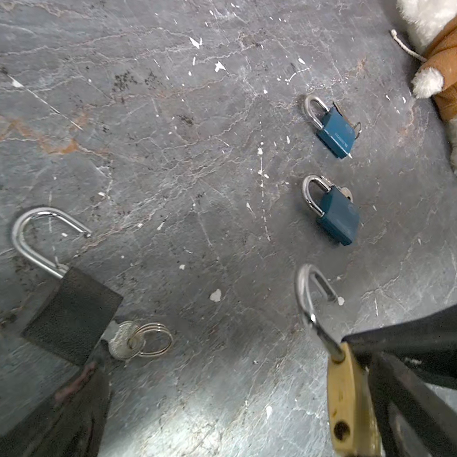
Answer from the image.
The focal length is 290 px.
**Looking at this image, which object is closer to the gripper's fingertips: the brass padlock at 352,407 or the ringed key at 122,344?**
The brass padlock.

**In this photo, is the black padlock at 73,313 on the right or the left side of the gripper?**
Left.

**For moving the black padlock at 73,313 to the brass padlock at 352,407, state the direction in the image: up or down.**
Down.

